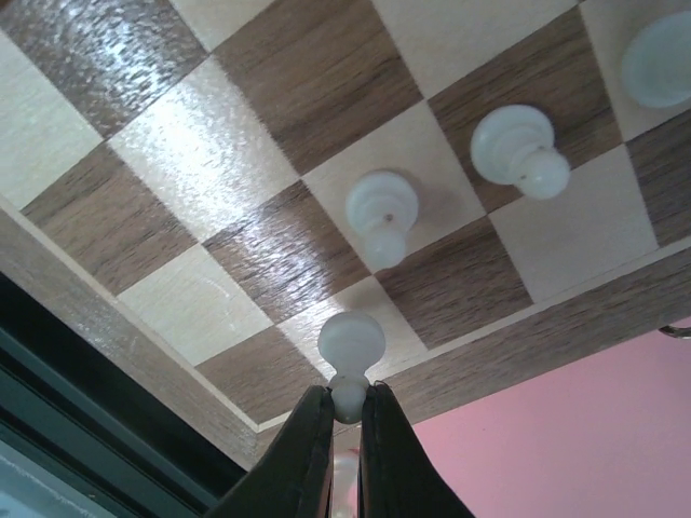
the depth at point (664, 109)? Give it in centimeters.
I'd say 8.3 centimeters.
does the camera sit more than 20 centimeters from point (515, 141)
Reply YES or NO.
NO
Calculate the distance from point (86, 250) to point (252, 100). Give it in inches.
Looks like 2.3 inches.
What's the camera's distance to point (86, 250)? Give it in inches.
I'd say 4.1 inches.
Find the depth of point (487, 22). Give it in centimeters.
About 7.7 centimeters from the camera.
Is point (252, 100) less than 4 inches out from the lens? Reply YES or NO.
YES
